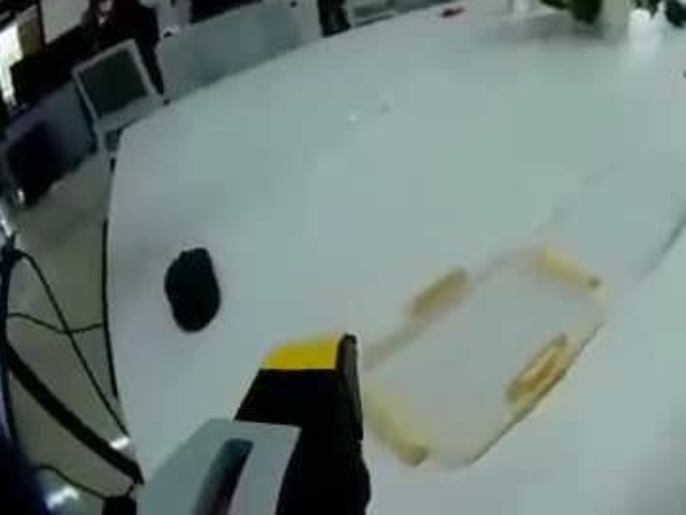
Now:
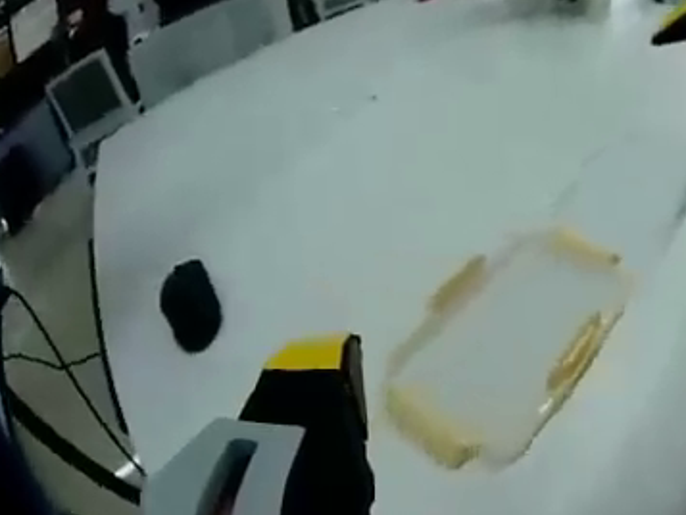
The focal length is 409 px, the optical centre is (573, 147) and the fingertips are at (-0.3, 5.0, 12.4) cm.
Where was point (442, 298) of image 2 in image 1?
[420, 306]
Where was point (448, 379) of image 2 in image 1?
[418, 382]
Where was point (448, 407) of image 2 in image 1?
[414, 409]
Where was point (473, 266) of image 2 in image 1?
[453, 278]
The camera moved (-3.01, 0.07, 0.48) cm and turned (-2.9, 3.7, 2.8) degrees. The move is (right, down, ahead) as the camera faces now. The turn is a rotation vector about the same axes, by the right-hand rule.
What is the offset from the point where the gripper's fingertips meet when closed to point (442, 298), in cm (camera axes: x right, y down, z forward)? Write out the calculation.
Same point in image 1: (420, 306)
Lens distortion: too large to triangulate
Depth by eye: about 25.9 cm
Right of the camera: about -9.0 cm
Down from the camera: about 10.4 cm
Offset = (right, down, depth) - fingertips = (-9.0, 10.4, 25.9) - (-0.3, 5.0, 12.4) = (-8.7, 5.4, 13.5) cm
If I closed now, would that point be between the fingertips? no
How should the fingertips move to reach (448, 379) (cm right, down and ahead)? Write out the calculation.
Same point in image 1: (418, 382)
Lens distortion: too large to triangulate
Depth by eye: about 22.8 cm
Right of the camera: about -8.2 cm
Down from the camera: about 15.2 cm
Offset = (right, down, depth) - fingertips = (-8.2, 15.2, 22.8) - (-0.3, 5.0, 12.4) = (-7.9, 10.2, 10.4) cm
If I closed now, would that point be between the fingertips? no
